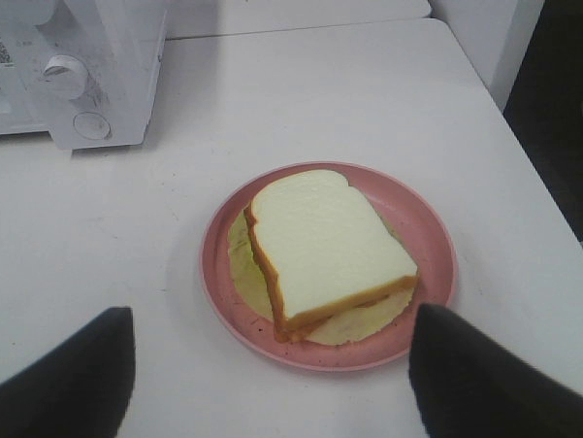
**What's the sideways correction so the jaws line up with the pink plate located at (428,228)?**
right by 5.6in

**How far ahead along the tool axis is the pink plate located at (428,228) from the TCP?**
11.2in

